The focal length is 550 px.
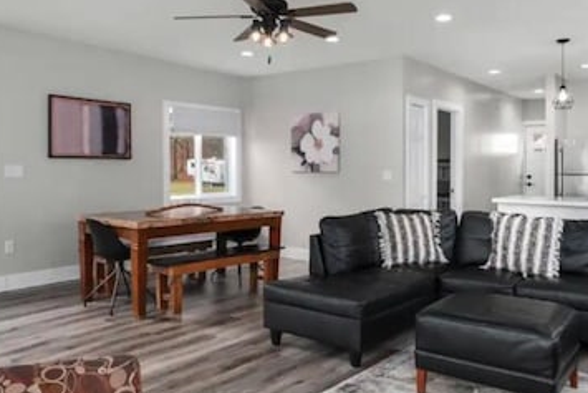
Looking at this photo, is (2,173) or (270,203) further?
(270,203)

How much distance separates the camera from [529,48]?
6.20 metres

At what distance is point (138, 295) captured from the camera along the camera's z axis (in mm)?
4565

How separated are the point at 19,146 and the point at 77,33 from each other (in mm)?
1274

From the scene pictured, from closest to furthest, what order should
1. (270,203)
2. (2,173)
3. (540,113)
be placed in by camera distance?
(2,173), (270,203), (540,113)

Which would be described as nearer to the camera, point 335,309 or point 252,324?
point 335,309

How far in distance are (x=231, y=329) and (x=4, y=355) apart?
1520mm

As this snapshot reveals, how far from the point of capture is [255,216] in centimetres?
545

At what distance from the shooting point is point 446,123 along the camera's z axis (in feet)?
28.1

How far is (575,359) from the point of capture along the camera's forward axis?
2.93m

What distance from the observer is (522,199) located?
18.4 ft

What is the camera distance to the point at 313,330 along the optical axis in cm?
359

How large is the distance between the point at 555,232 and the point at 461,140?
4.13 metres

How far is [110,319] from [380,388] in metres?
2.43

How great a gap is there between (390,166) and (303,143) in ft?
4.27

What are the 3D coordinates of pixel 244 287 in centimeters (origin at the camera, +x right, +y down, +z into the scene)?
(-50, 93, 570)

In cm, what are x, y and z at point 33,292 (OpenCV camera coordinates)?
(-252, 93, 543)

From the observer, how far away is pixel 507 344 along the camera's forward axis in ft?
8.82

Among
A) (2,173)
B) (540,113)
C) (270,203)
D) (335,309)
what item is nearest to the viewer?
(335,309)

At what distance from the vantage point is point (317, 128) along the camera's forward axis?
736 centimetres

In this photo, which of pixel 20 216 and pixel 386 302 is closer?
pixel 386 302

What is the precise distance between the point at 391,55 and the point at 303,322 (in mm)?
4026

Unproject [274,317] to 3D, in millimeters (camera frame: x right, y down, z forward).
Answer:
(-133, 813, 3780)
